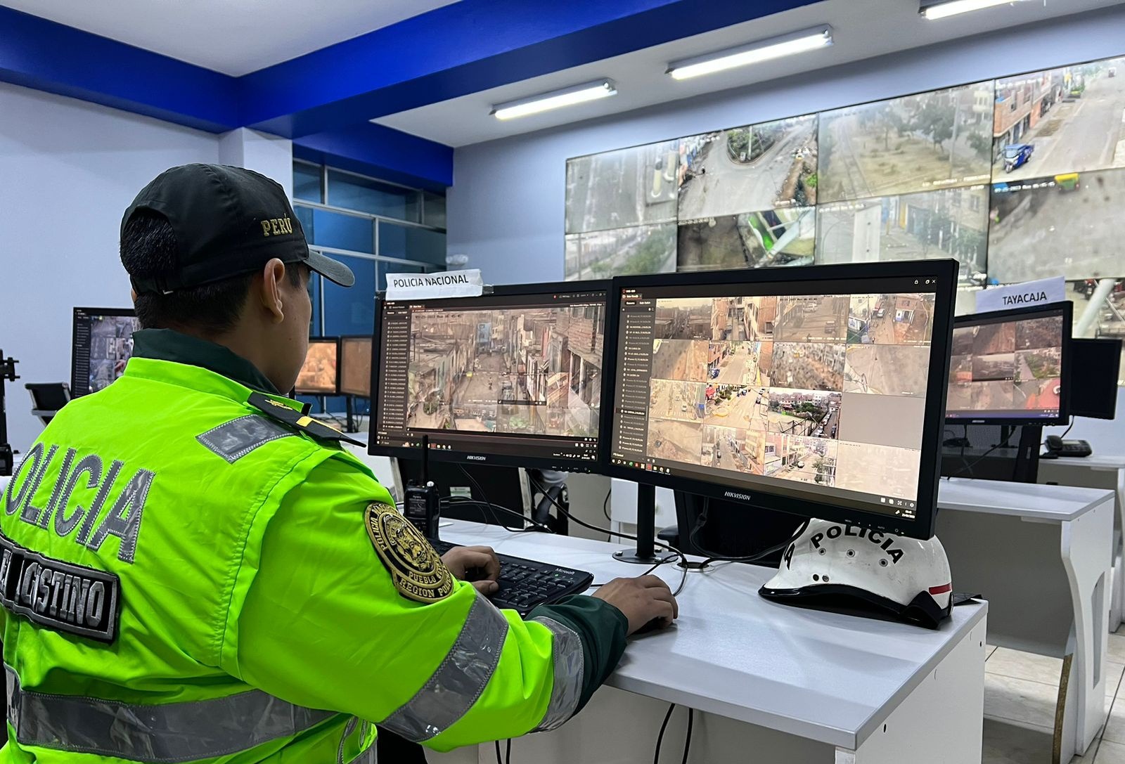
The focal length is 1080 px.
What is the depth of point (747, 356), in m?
1.633
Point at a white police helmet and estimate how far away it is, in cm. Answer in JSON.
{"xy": [864, 572], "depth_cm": 150.3}
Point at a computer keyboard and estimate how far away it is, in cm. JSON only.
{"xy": [530, 582], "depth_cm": 160.6}
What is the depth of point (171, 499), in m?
1.128
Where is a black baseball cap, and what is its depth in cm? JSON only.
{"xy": [225, 228], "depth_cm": 127.0}
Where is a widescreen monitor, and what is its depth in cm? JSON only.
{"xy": [787, 389], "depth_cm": 157.7}
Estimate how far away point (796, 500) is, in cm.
155.0
